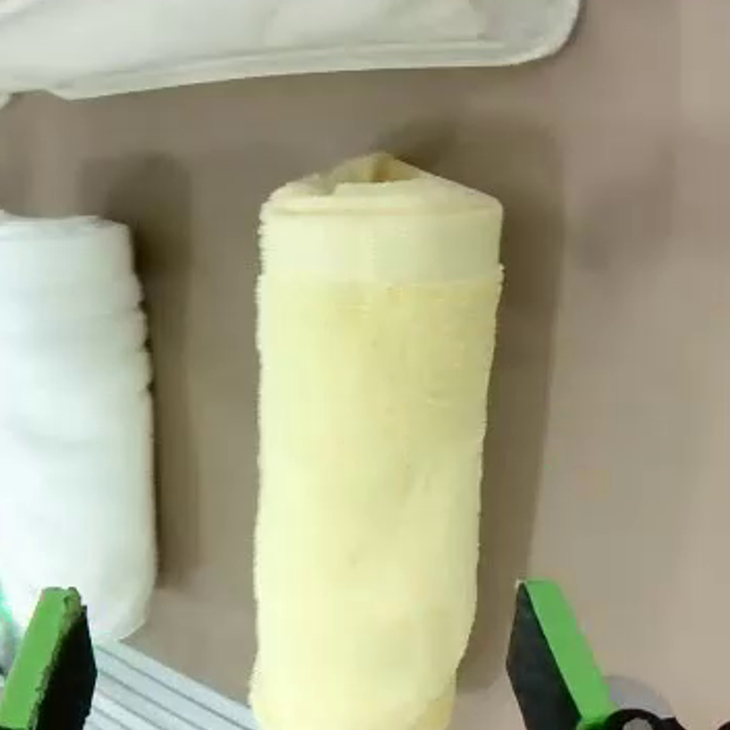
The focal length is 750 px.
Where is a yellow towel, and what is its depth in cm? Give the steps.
Position in the image: (374, 444)
Endpoints: (257, 459), (481, 463)
Size in the image = sqrt((481 - 257)^2 + (463 - 459)^2) = 224 px
Actual size: about 7.4 cm
Distance = focal length * actual size / size in the image = 750 * 7.4 / 224 = 24.8 cm
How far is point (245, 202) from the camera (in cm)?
31.2
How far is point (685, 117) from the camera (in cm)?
20.7
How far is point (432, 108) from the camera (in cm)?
25.5
